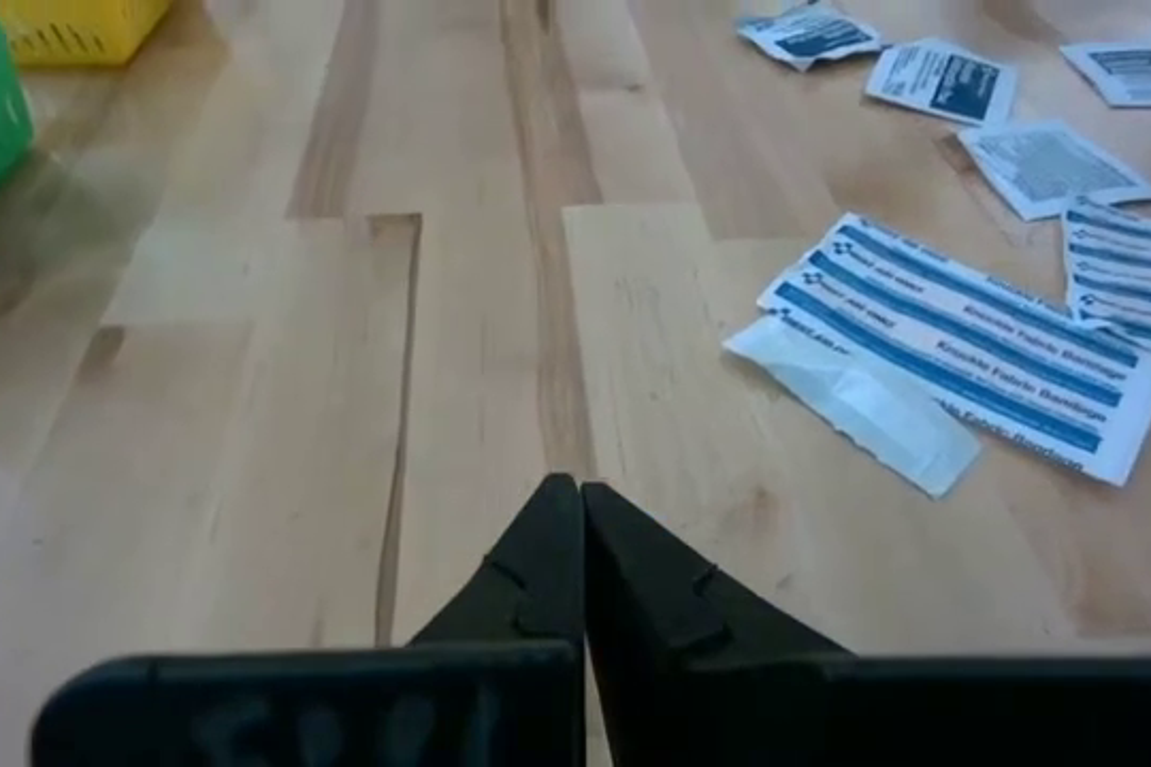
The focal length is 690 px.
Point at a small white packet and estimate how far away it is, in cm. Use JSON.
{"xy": [862, 395], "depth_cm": 16.6}
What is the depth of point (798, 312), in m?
0.185
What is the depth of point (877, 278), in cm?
19.4
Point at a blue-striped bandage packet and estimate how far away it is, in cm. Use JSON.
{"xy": [1036, 376], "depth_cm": 16.9}
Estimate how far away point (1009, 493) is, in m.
0.149
